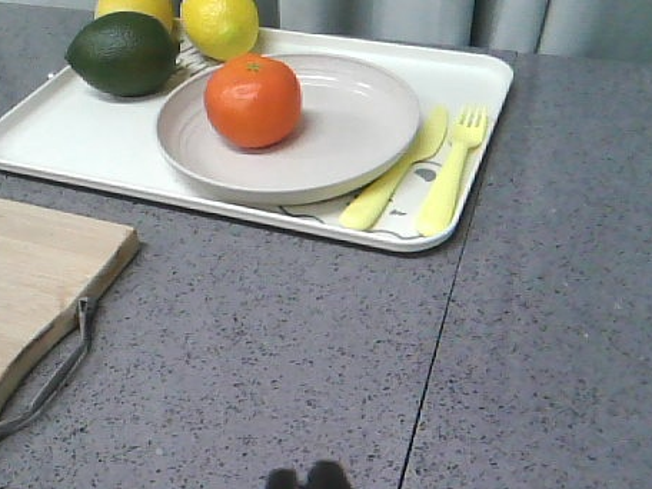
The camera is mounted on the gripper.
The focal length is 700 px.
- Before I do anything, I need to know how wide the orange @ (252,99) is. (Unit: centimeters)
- I'd estimate 7.0 cm.
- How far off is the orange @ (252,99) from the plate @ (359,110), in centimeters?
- They're about 11.4 cm apart.
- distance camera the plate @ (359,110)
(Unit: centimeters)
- About 57.7 cm from the camera.
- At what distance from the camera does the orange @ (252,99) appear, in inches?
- Around 19.7 in.
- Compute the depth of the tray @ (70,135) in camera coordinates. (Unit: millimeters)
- That's 571 mm.
